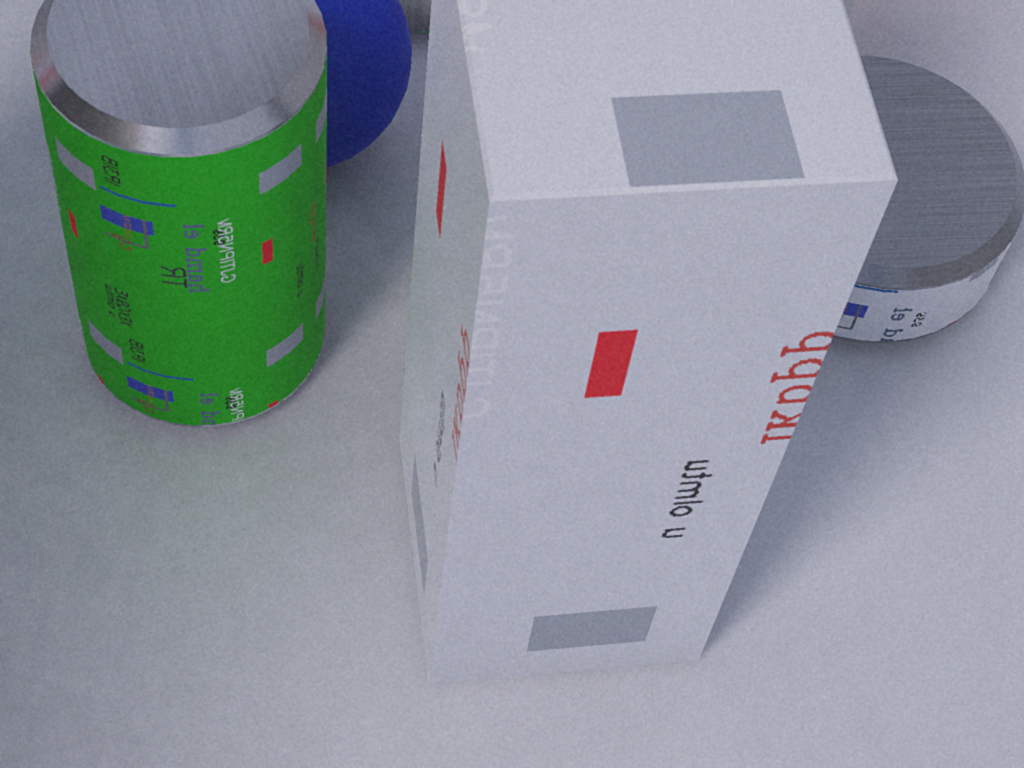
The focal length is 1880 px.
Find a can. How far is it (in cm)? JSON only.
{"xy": [190, 195], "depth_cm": 41.8}
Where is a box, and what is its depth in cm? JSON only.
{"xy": [619, 311], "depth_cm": 33.9}
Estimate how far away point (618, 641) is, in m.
0.464
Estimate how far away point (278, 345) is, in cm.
48.3
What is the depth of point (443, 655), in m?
0.457
